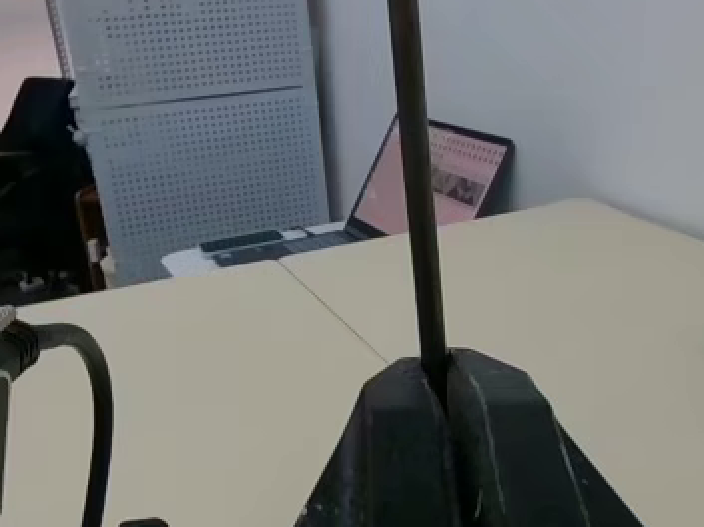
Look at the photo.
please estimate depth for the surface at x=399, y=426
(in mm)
Estimated at 75 millimetres.

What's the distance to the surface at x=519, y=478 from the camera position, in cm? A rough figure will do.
Close to 7 centimetres.

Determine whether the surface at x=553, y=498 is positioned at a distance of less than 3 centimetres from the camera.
No

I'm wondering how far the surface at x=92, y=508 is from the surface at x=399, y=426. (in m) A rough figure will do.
Close to 0.19 metres.

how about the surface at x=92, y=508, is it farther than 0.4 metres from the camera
No

